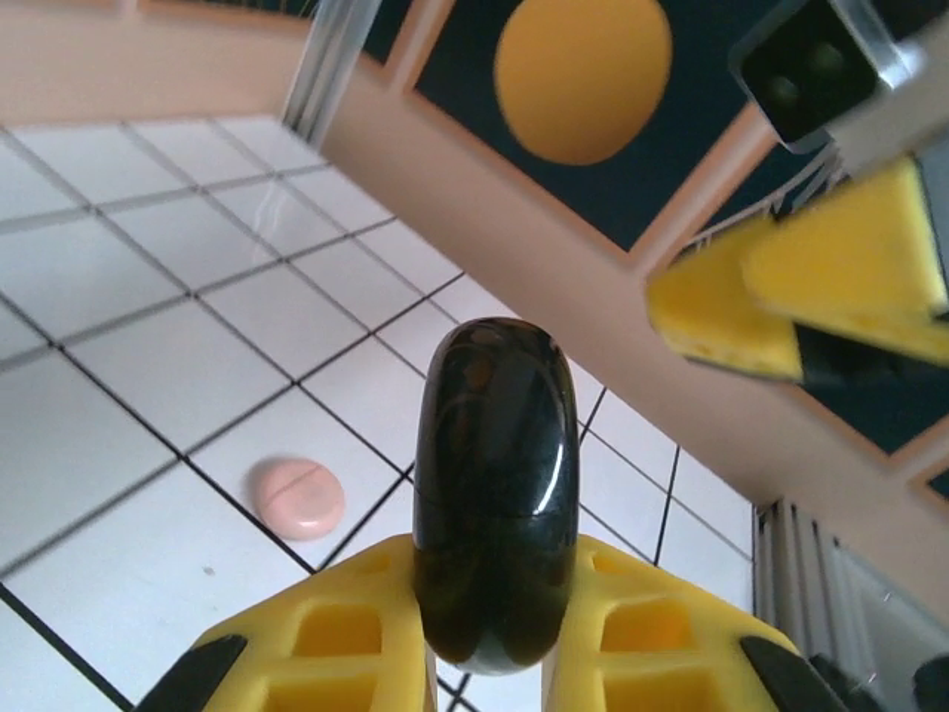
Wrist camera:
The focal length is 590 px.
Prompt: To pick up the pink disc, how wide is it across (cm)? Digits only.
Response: 4.9

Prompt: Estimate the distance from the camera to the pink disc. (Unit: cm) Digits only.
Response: 32.6

